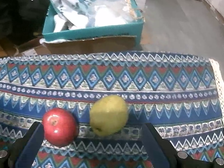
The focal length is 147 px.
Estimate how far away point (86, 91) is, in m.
0.331
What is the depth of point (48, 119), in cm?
25.2
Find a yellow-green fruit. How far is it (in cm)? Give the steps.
Location: (109, 115)
Endpoints: (109, 95), (109, 135)
Span in the image = 135 - 95 = 40 px
Real span ≈ 7.2 cm
Distance from the camera = focal length * real span / span in the image = 147 * 7.2 / 40 = 26.5 cm
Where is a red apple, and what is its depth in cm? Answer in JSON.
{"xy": [59, 127], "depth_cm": 24.5}
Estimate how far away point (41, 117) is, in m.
0.310
